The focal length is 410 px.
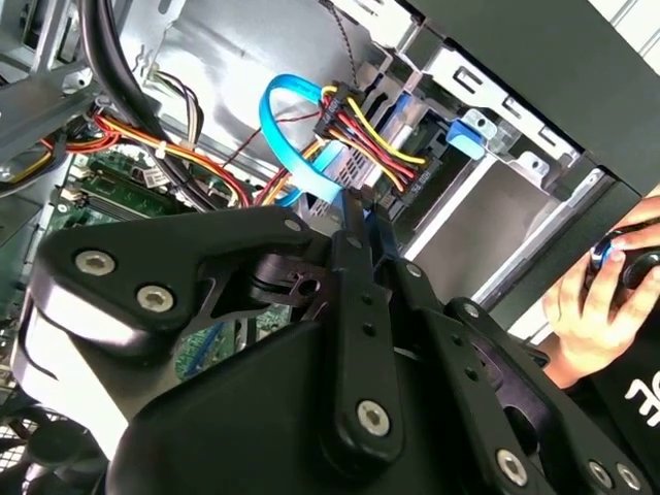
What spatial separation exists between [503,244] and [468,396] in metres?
0.171

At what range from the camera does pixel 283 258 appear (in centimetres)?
10.6

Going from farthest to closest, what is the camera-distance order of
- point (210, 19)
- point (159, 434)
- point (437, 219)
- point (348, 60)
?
point (348, 60)
point (210, 19)
point (437, 219)
point (159, 434)

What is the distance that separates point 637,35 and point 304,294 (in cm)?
36.3

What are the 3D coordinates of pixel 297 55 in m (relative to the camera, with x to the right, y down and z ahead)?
(-0.022, -0.136, 0.290)

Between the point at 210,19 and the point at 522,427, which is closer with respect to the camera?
the point at 522,427

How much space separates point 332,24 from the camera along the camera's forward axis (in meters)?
0.282

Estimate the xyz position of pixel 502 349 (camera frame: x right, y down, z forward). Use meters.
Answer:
(0.045, 0.027, 0.106)

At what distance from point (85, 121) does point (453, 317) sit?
0.268 meters

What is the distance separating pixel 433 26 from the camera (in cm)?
13.7

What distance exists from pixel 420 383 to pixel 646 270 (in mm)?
393

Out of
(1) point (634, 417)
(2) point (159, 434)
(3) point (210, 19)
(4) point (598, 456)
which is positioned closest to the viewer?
(2) point (159, 434)

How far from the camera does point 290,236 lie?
0.107 metres

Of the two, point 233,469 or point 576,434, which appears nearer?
point 233,469

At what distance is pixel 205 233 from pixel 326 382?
0.043 metres

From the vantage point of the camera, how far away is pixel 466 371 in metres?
0.085

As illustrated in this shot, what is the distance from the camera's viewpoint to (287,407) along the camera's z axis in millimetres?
68

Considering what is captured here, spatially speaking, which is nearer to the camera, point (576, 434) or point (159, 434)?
point (159, 434)

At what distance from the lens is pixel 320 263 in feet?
0.379

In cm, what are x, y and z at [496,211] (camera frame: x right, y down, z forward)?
(10.3, -2.1, 25.0)

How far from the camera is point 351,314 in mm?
86

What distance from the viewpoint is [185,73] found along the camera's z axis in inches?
11.36

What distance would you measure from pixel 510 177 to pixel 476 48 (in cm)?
12.6
